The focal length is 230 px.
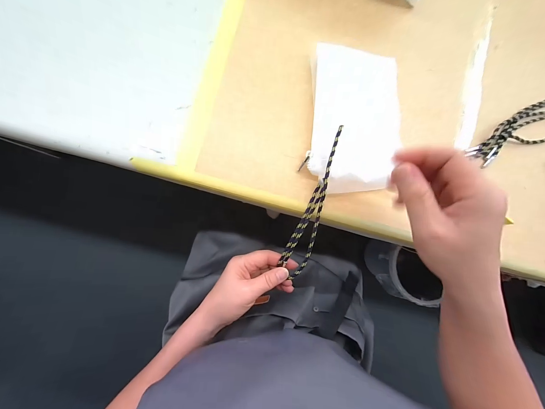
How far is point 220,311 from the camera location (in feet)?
0.94

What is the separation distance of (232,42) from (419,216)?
1.044 feet

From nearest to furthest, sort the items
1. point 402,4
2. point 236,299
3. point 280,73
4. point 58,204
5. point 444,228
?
point 444,228
point 236,299
point 280,73
point 402,4
point 58,204

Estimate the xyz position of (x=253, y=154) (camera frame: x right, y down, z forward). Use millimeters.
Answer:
(-25, -66, 304)

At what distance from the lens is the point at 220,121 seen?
0.983 ft

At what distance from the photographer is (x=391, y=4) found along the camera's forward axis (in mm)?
359

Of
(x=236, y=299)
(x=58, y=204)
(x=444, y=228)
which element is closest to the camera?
(x=444, y=228)

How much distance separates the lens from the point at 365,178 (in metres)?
0.29

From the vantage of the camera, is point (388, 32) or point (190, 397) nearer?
point (190, 397)

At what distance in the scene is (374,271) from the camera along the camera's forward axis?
1.08 metres

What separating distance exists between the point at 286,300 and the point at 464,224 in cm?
26.9

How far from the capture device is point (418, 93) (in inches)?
14.03

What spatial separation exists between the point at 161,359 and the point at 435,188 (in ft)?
1.22

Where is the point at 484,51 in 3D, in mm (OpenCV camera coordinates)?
(337, -243, 364)

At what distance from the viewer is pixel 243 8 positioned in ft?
1.07

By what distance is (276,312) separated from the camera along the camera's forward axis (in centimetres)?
35.7

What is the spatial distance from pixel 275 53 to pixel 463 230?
31.1cm

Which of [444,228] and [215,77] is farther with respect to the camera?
[215,77]

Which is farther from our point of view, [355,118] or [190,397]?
[355,118]

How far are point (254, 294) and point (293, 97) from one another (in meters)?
0.27

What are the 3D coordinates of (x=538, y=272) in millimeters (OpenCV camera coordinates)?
(393, 101, 339)

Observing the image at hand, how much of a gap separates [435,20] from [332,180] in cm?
33.4

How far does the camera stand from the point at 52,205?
40.82 inches
